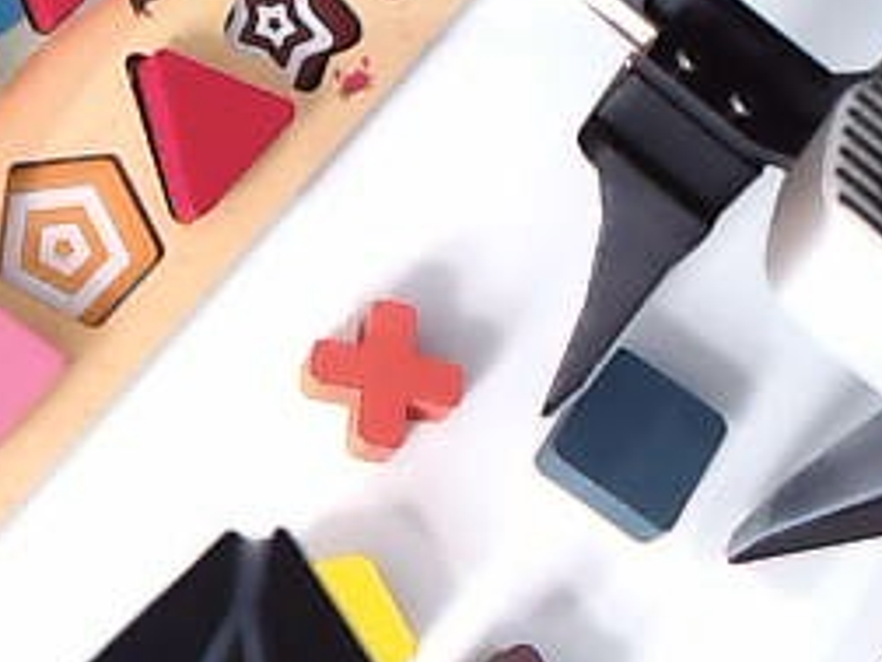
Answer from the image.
The distance from the camera to the cube is 33 centimetres.
Edge to edge, the cube spans 3 centimetres.
